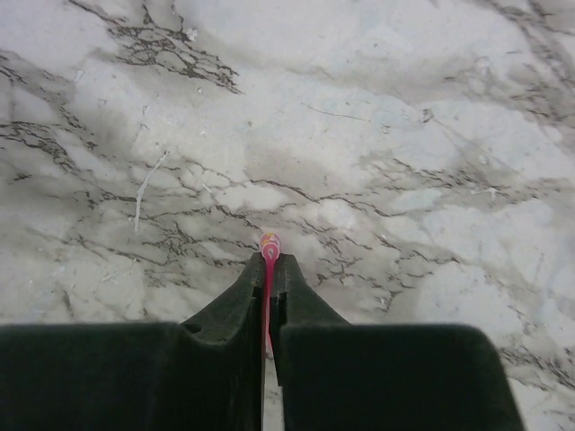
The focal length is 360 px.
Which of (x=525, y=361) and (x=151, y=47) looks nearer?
(x=151, y=47)

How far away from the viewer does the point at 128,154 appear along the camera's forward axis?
17.6 cm

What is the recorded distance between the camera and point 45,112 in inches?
6.71

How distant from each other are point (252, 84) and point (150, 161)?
0.07m

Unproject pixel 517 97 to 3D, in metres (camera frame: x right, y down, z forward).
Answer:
(0.131, -0.069, 0.200)

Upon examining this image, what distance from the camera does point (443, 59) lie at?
19.4 cm

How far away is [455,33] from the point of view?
0.639 feet

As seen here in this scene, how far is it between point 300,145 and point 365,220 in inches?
2.09

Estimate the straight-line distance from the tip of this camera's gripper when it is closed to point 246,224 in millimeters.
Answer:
40

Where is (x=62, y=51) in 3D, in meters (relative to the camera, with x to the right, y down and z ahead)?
(-0.111, -0.081, 0.171)

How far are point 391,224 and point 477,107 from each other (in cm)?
8.3

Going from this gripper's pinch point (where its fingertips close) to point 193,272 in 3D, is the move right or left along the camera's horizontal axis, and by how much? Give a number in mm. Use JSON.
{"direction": "left", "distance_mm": 42}

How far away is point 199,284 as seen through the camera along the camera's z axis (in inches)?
7.11

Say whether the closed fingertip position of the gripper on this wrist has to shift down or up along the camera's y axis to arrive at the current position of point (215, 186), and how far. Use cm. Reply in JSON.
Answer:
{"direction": "up", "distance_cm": 3.4}

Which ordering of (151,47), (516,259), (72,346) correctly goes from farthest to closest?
(516,259) → (151,47) → (72,346)

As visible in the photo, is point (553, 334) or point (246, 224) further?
point (553, 334)

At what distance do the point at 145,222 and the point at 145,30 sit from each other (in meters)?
0.10

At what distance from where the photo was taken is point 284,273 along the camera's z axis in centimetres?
11.6

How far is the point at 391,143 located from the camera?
0.628 ft

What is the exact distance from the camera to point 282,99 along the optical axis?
0.18 metres

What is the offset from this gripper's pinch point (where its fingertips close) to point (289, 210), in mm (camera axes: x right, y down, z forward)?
(7, -22, 36)

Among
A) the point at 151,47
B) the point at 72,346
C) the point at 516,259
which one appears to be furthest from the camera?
the point at 516,259

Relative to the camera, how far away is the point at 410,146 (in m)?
0.19

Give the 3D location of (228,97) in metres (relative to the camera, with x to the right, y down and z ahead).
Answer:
(-0.031, -0.061, 0.181)

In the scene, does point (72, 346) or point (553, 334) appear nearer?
point (72, 346)

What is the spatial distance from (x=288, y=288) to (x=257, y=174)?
0.306 ft

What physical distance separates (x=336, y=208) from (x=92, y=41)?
14.8cm
